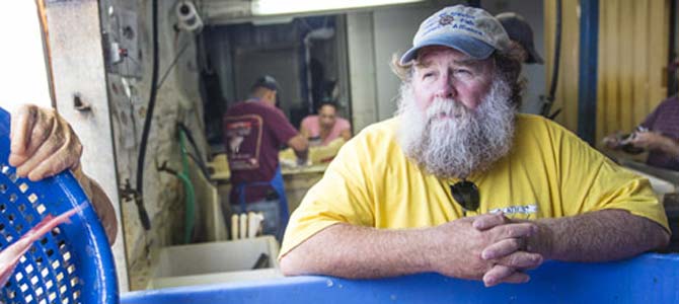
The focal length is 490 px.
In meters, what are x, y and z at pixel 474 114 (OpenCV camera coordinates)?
(0.34, -0.10, 1.25)

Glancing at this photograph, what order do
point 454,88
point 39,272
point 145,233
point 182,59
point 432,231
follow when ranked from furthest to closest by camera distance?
point 182,59
point 145,233
point 454,88
point 432,231
point 39,272

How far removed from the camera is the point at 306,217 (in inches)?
44.9

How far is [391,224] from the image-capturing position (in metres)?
1.21

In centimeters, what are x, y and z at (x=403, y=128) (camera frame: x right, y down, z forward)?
(17, -6, 127)

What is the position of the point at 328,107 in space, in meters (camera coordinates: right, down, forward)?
(-0.09, -0.36, 4.05)

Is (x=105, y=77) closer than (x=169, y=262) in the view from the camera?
Yes

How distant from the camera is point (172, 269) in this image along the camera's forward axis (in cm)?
251

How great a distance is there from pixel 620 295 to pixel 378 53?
325 centimetres

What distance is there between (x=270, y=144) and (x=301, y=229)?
7.16 feet

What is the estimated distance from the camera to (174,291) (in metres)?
0.90

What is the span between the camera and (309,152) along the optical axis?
3639mm

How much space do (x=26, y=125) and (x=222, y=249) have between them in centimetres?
188

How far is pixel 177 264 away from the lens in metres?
2.52

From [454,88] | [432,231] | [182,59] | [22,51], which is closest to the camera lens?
[432,231]

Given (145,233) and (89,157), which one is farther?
(145,233)

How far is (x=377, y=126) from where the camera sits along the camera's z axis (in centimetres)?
135

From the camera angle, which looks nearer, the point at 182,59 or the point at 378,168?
the point at 378,168

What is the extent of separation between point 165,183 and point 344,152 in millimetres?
1802

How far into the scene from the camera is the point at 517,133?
4.26ft

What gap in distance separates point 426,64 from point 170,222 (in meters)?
2.10

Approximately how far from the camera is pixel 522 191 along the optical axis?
1209 millimetres

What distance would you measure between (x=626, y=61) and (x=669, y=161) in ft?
2.01
